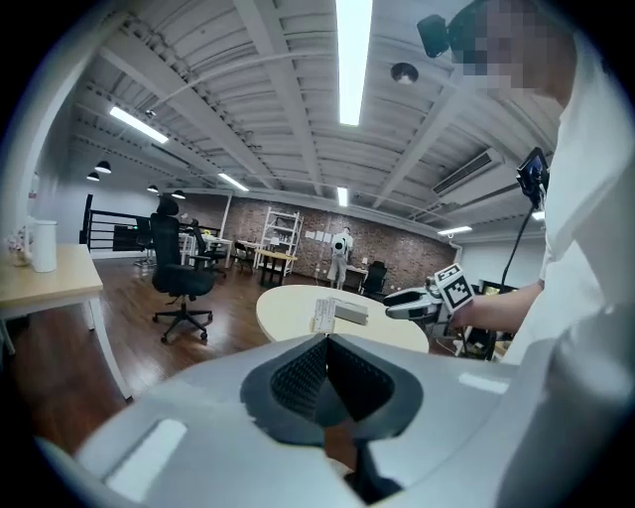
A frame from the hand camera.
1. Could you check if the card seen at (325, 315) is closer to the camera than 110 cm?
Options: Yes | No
Yes
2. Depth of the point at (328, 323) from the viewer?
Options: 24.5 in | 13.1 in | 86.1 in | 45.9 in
24.5 in
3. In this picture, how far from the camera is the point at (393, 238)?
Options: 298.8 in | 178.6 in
178.6 in
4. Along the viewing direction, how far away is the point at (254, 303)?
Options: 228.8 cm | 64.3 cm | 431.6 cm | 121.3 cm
228.8 cm
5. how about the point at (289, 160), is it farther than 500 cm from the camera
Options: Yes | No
No
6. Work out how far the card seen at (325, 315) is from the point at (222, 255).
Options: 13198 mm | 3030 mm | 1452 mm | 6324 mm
3030 mm
